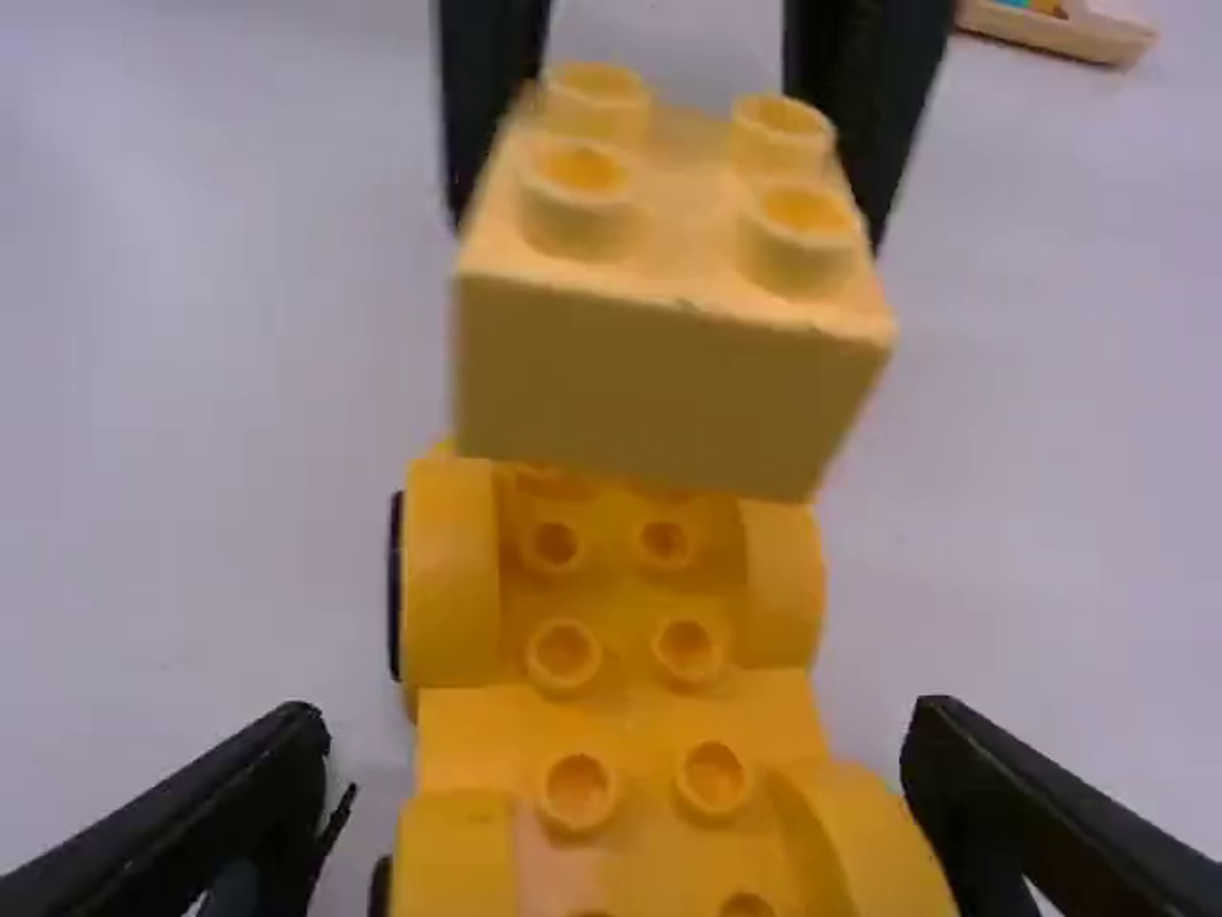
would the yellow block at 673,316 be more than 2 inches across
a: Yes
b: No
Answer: b
